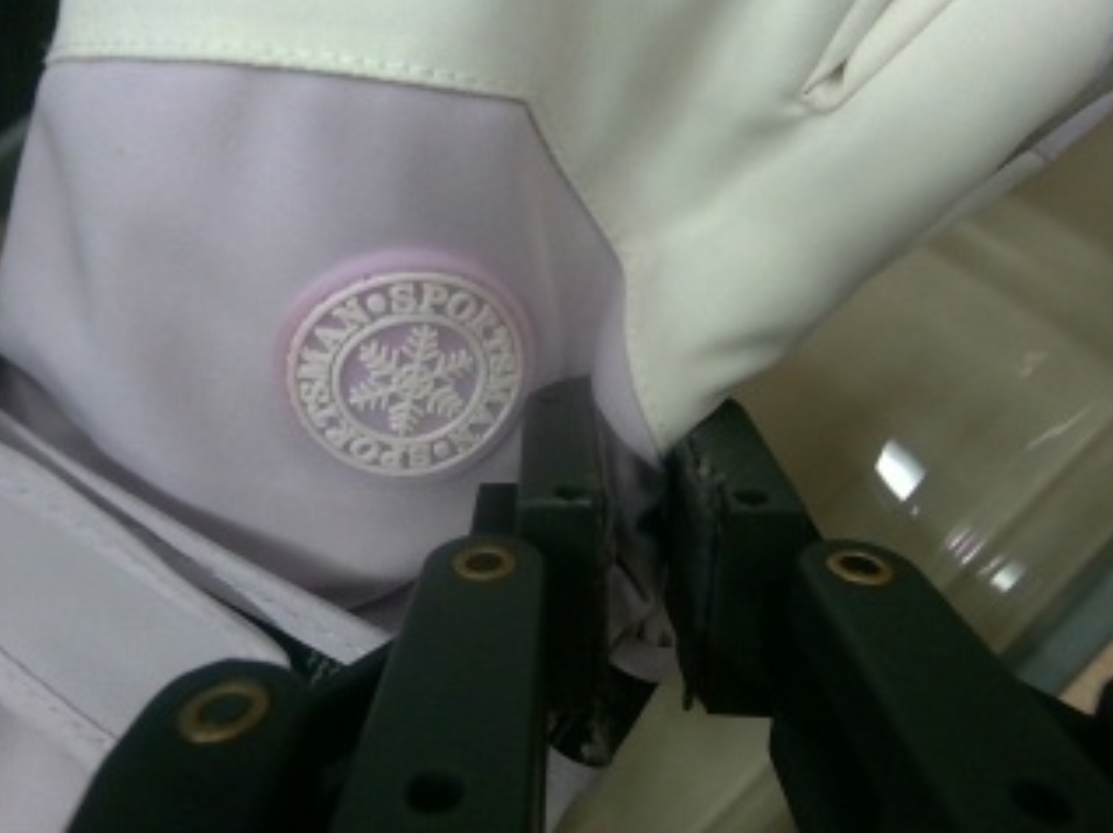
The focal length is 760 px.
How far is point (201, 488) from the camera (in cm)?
9.5
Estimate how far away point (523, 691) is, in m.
0.054
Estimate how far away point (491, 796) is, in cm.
4.6
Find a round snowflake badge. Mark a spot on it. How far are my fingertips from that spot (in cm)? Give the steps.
Where the fingertips would meet: at (612, 456), depth ≈ 11.2 cm
Round snowflake badge: at (407, 348), depth ≈ 9.1 cm
Forward = object depth − fingertip depth = 9.1 − 11.2 = -2.1 cm
Right of the fingertips ≈ -2.6 cm
Down from the fingertips ≈ -1.4 cm
Distance = √(forward² + right² + down²) = √((-2.1)² + (-2.6)² + (-1.4)²) = 3.6 cm
